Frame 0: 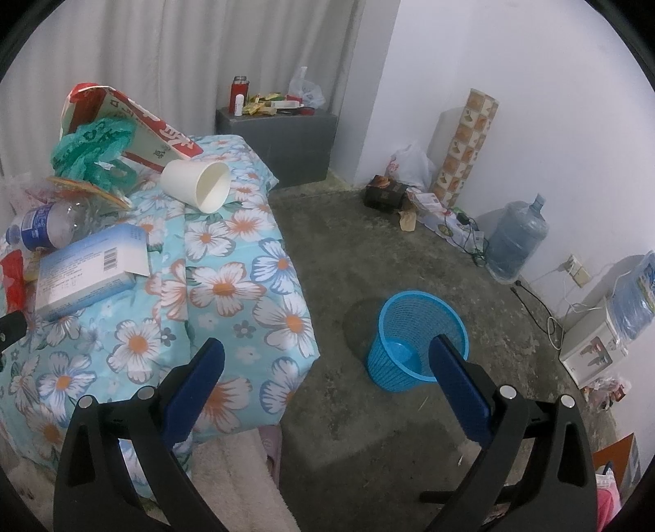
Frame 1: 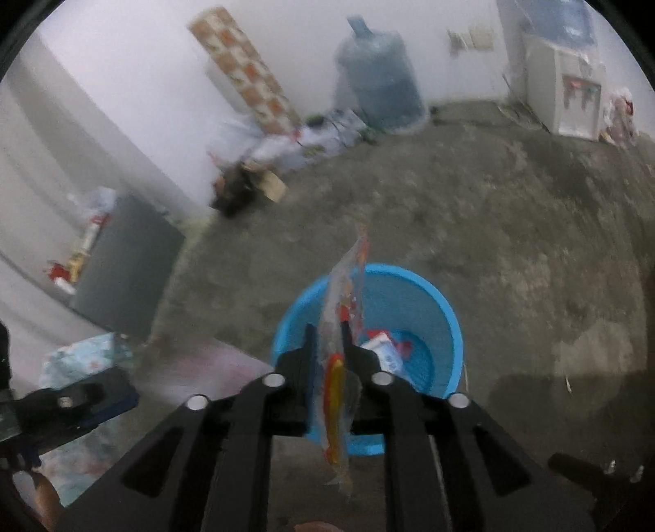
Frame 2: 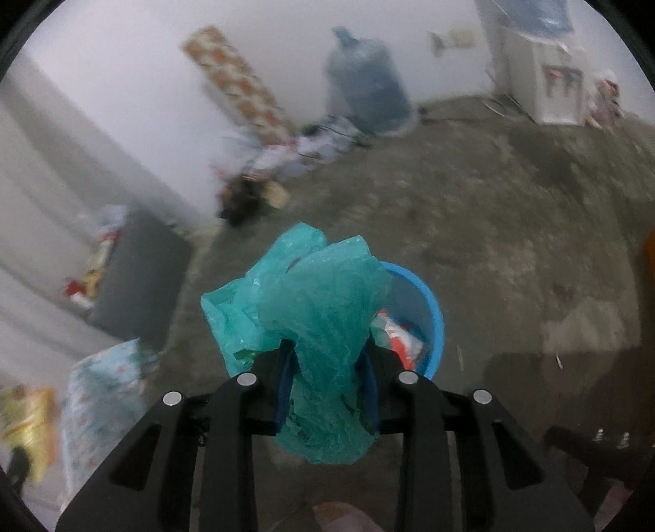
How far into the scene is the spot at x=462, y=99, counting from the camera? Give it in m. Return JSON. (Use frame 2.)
{"answer_m": 0.790}
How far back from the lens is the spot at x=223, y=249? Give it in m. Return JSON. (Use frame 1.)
{"answer_m": 0.913}
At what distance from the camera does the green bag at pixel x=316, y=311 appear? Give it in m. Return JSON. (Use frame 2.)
{"answer_m": 0.097}
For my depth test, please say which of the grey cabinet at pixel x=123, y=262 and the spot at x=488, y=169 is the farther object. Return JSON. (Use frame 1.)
{"answer": "grey cabinet at pixel x=123, y=262"}
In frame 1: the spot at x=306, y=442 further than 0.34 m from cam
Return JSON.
{"answer": true}
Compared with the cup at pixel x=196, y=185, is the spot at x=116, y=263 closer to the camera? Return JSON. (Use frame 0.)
{"answer": true}
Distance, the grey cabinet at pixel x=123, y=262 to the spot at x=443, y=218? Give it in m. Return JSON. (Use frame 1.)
{"answer_m": 1.158}
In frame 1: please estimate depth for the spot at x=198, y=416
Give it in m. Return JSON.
{"answer_m": 0.059}
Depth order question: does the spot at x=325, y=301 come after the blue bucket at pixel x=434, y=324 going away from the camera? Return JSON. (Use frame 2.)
{"answer": false}
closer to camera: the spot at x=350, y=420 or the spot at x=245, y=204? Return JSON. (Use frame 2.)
{"answer": "spot at x=350, y=420"}
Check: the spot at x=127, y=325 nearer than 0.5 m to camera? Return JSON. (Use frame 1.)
{"answer": false}
